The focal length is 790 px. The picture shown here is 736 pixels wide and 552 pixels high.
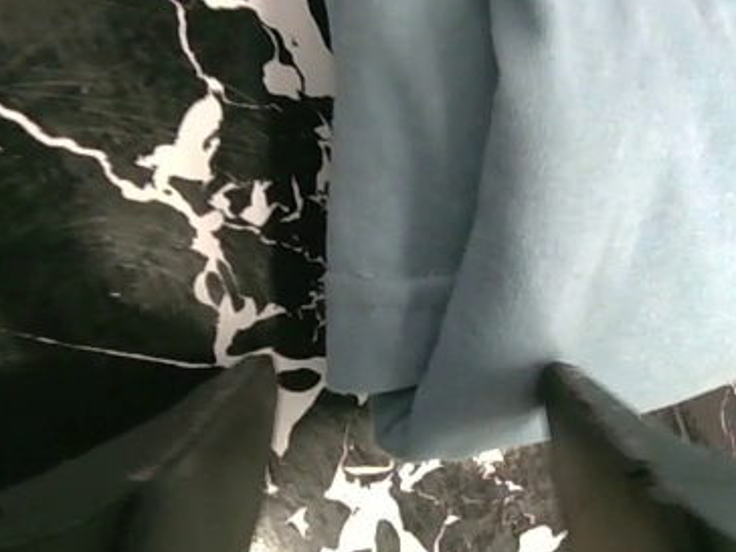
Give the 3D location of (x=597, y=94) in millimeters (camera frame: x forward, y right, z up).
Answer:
(147, 44, 35)

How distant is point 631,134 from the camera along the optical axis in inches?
6.06

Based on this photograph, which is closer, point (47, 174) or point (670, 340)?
point (47, 174)

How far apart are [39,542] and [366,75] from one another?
0.10 meters

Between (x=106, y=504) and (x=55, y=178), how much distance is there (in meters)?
0.07

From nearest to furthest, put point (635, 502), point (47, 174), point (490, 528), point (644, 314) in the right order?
point (635, 502) → point (47, 174) → point (644, 314) → point (490, 528)

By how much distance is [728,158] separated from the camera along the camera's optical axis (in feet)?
0.57

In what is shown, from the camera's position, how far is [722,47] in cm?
17.4

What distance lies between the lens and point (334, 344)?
15.1 centimetres

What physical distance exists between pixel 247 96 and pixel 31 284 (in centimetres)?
5.2

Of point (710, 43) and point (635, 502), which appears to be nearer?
point (635, 502)

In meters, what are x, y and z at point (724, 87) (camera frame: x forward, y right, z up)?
(0.174, 0.081, 0.043)

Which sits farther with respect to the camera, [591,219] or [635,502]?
[591,219]

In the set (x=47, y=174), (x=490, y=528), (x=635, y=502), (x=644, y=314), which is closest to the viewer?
(x=635, y=502)

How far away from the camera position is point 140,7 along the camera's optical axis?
141mm

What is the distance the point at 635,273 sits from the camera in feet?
0.53

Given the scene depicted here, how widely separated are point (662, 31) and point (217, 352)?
4.40 inches

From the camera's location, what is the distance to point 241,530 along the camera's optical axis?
0.12 m

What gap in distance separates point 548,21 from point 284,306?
0.240 feet

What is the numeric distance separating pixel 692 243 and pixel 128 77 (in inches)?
4.72

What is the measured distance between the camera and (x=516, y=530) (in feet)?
0.63

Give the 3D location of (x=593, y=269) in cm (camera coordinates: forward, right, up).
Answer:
(15.4, 4.5, 0.1)

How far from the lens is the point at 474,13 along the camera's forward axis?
144mm
